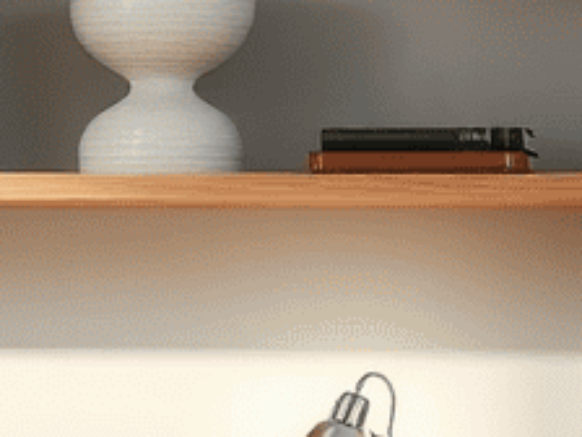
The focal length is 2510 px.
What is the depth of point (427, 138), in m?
3.273
